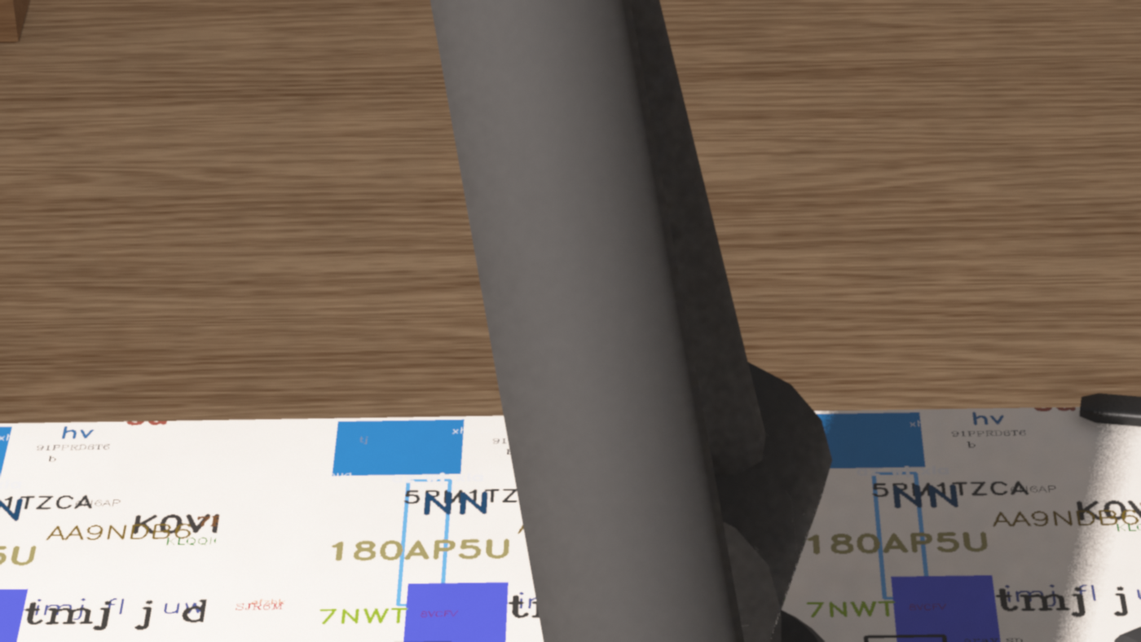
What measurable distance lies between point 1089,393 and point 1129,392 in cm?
3.1

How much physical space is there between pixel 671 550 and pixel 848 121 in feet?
7.63

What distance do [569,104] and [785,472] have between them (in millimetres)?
203

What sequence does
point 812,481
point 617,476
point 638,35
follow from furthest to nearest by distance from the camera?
point 812,481, point 638,35, point 617,476

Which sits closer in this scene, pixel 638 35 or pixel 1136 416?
pixel 638 35

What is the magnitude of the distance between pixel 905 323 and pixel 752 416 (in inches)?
74.97

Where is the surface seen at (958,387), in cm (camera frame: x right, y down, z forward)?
(30.6, 5.2, 292.5)

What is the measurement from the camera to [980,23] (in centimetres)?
339.4

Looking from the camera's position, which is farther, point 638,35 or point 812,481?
point 812,481

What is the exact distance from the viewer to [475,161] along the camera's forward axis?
0.97 m

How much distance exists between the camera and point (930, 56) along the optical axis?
131.79 inches

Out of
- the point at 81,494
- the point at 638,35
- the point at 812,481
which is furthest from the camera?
the point at 81,494

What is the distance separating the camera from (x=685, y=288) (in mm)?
1071

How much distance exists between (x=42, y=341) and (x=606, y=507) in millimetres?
2105

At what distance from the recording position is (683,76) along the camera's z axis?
333.1cm

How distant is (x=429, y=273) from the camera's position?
3.08 meters

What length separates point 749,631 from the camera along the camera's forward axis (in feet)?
3.64

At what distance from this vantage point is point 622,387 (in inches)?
37.66

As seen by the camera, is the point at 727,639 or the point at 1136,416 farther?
the point at 1136,416

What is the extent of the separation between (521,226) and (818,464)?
217 millimetres

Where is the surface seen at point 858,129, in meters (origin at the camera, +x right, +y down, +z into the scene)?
(0.252, -0.167, 3.247)

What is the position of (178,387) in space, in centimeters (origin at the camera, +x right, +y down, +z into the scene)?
(-31.3, 5.3, 295.6)

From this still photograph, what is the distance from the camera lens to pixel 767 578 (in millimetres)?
1095
